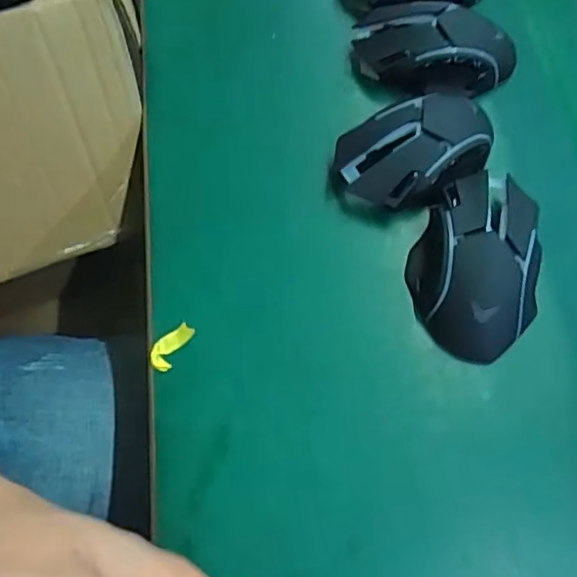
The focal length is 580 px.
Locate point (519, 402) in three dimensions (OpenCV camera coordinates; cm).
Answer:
(13.5, 6.6, 33.6)

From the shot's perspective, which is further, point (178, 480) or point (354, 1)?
point (354, 1)

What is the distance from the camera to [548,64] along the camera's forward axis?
1.429 ft

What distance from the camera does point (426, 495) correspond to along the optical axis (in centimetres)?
31.3

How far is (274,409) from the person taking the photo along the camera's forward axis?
0.33m

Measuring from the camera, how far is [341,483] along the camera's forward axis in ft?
1.05

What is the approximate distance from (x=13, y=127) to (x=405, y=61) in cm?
25.9

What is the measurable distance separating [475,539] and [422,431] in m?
0.06

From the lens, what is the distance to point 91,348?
0.44 metres

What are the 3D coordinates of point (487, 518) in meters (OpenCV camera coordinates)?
(0.106, 0.122, 0.310)

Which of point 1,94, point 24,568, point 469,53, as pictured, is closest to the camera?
point 24,568

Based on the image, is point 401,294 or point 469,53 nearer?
point 401,294

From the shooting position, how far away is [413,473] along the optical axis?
0.32 meters

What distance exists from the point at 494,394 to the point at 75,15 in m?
0.33

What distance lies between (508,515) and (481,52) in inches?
11.74

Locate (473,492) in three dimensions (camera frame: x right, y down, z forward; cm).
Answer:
(10.0, 11.0, 31.4)

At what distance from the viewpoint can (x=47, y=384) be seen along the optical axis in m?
0.41

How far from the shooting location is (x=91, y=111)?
14.67 inches

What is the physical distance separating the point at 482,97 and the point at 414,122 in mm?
85

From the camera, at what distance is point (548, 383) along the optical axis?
34.3 centimetres

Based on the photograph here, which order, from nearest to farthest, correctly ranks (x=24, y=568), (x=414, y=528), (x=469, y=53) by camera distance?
(x=24, y=568) < (x=414, y=528) < (x=469, y=53)

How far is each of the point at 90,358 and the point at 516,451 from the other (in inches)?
11.59

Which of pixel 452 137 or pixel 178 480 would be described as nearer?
pixel 178 480
